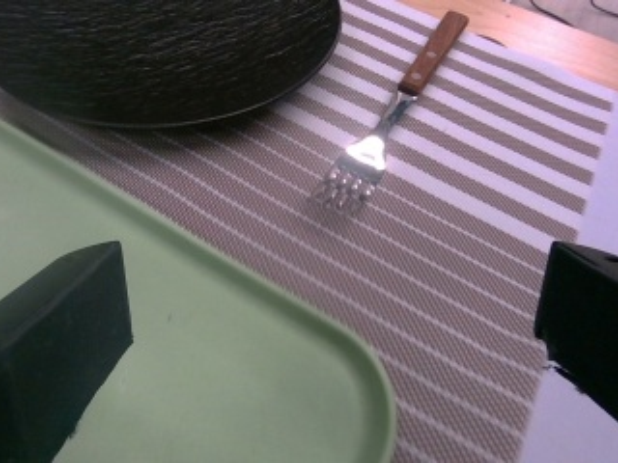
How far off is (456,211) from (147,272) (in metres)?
0.148

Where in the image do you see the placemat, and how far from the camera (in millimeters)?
(466, 240), 203 millimeters

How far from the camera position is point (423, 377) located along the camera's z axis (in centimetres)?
16.8

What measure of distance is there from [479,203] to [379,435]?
12.5cm

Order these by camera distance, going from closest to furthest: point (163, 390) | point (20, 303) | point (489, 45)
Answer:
1. point (20, 303)
2. point (163, 390)
3. point (489, 45)

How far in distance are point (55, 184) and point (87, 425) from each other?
0.110 meters

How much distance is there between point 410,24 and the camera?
287mm

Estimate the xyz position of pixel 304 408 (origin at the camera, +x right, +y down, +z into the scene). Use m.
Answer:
(-0.002, 0.065, 0.153)

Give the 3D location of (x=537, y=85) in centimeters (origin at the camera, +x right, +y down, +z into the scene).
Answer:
(14.3, -9.1, 26.7)

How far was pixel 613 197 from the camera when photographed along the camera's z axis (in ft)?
0.742

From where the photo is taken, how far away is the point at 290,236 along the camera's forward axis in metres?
0.194

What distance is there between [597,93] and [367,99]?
14.9 cm

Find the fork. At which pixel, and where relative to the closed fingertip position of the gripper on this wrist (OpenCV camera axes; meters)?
(381, 130), offset (0.035, -0.062, 0.118)

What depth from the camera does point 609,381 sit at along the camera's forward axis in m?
0.077

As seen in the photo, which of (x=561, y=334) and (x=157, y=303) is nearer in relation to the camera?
(x=561, y=334)

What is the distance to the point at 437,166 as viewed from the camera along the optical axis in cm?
22.5

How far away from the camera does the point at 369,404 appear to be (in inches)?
6.06

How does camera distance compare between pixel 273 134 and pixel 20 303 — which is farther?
pixel 273 134

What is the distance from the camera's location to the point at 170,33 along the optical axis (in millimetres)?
252
